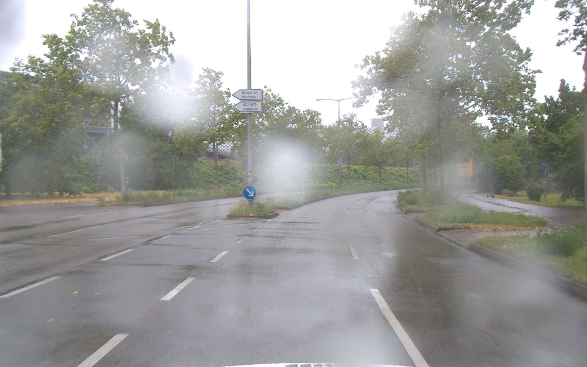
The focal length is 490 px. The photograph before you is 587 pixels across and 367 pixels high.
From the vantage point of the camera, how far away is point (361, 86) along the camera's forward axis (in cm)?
2744

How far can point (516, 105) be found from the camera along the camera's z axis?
23000 mm

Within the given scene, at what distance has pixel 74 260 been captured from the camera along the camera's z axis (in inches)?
356

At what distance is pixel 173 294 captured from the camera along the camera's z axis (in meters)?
6.42

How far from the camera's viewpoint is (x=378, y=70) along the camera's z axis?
26543mm

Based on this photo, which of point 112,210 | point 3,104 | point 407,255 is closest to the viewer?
point 407,255

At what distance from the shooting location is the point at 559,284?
25.2 feet

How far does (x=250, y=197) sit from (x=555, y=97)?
35950mm

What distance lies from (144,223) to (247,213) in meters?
4.95

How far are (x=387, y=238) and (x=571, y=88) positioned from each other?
1535 inches

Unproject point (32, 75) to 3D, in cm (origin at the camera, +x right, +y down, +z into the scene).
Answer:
(-1404, -529, 2610)

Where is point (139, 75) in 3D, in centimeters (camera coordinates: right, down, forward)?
(-822, -522, 2560)

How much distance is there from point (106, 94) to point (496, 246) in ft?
67.2

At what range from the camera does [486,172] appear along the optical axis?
175 ft

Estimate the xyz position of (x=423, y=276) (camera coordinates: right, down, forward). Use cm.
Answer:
(204, 149, 805)

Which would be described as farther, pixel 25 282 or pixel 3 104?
pixel 3 104

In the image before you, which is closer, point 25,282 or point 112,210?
point 25,282

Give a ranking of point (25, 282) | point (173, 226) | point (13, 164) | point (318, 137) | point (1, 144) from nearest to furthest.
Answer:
point (25, 282) → point (173, 226) → point (1, 144) → point (13, 164) → point (318, 137)

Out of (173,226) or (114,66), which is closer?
(173,226)

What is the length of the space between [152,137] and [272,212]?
56.1m

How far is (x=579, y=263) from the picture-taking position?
8.22 meters

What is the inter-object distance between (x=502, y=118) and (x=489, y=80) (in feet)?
7.84

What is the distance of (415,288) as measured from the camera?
7157 mm
